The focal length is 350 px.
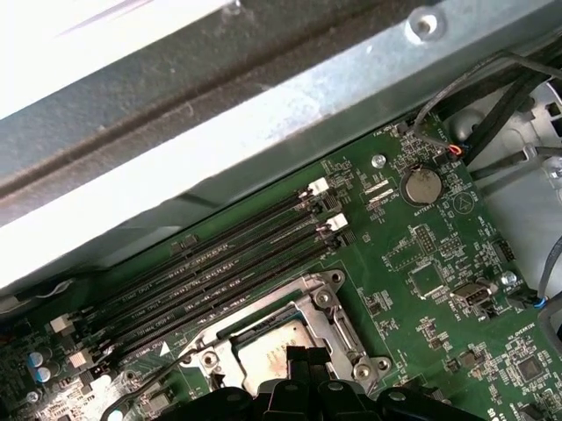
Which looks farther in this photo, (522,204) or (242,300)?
(522,204)

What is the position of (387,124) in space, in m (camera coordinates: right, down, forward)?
(0.060, -0.051, 0.195)

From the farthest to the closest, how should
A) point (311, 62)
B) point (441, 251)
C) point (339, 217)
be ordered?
1. point (441, 251)
2. point (339, 217)
3. point (311, 62)

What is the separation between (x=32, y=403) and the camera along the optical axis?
18.7cm

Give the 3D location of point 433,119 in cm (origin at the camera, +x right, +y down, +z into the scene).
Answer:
(8.7, -5.5, 19.8)

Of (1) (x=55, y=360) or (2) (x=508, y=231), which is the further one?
(2) (x=508, y=231)

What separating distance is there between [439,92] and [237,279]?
13.8cm

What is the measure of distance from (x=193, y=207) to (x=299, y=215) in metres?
0.065

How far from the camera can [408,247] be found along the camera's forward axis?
0.643ft

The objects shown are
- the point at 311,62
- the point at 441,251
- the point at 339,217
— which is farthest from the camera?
the point at 441,251

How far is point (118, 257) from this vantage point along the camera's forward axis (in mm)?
191

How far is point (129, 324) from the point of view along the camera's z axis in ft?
0.621

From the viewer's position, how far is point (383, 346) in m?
0.195

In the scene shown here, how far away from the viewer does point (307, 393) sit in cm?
10.7

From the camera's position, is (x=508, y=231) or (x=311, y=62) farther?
(x=508, y=231)

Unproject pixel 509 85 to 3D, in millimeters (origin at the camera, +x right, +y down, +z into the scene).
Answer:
(143, -81, 214)

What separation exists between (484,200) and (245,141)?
21.3cm

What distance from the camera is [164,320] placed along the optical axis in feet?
0.624

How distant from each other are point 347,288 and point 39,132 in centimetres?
17.4

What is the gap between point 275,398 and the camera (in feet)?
0.335

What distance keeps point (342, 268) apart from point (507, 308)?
99mm

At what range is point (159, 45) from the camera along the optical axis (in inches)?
1.69

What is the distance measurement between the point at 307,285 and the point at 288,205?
0.045m
